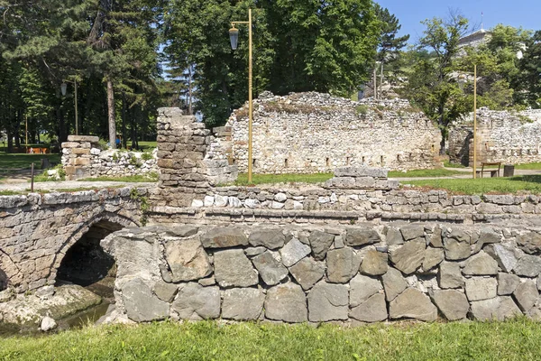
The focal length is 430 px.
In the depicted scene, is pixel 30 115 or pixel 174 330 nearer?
pixel 174 330

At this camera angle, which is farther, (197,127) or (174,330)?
(197,127)

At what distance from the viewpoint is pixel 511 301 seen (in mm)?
4059

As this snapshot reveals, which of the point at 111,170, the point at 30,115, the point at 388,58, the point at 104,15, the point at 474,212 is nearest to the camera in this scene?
the point at 474,212

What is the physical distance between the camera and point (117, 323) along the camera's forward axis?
4.17m

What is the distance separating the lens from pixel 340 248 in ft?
13.4

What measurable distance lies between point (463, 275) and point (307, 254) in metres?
1.49

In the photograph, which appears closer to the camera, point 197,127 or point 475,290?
point 475,290

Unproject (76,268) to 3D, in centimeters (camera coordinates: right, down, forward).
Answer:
(-611, 276, 1345)

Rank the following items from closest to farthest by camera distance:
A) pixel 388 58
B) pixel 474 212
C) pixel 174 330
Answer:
pixel 174 330 → pixel 474 212 → pixel 388 58

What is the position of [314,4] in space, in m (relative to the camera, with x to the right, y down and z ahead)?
(2.60, -10.42, 25.42)

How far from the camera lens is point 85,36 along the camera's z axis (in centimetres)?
2695

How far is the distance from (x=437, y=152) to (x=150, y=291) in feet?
76.7

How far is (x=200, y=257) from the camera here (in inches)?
161

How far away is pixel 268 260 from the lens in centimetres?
407

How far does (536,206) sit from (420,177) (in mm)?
8308

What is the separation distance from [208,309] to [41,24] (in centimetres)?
2010

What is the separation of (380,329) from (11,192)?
360 inches

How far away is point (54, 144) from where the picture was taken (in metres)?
38.2

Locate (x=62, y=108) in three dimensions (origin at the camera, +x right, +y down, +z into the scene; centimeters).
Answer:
(-1594, -550, 3281)

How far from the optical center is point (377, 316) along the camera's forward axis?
13.4ft

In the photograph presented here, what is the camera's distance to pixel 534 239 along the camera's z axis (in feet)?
13.3

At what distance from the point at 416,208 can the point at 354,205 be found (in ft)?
5.61
